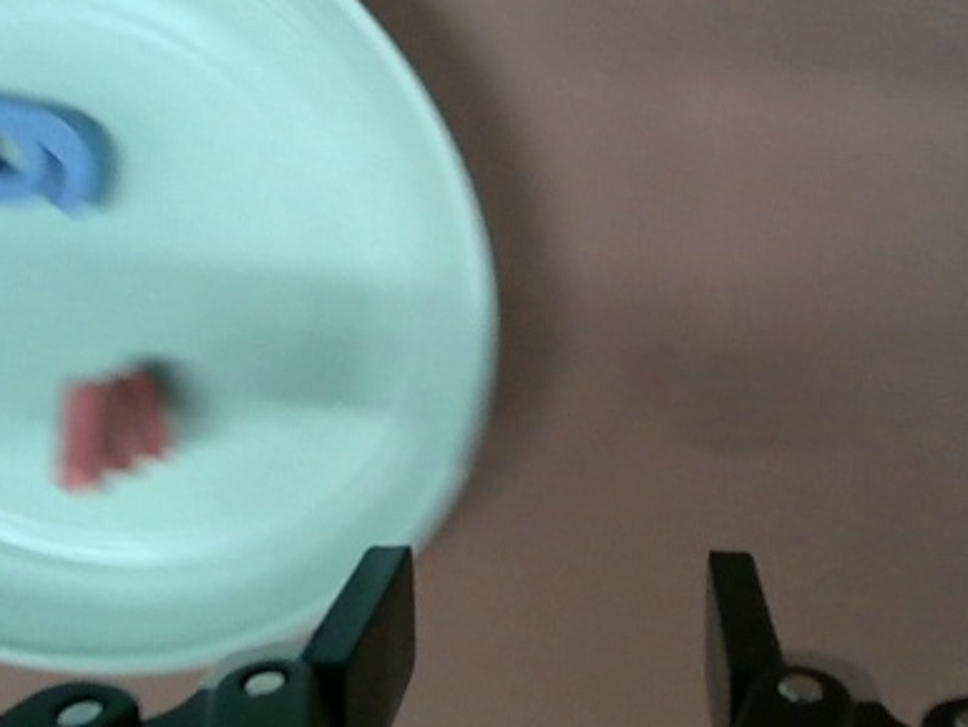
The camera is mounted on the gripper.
Q1. Shift the hand to face the green plate at pixel (x=285, y=250): how much over and up or down? Reply in plain English.
A1. Roughly 67 mm to the left and 59 mm up.

Q2. how far forward along the gripper's pointing direction is the green plate at pixel (x=285, y=250) relative to the finger tips
Reply in plain English.
A2. 67 mm from the fingertips.

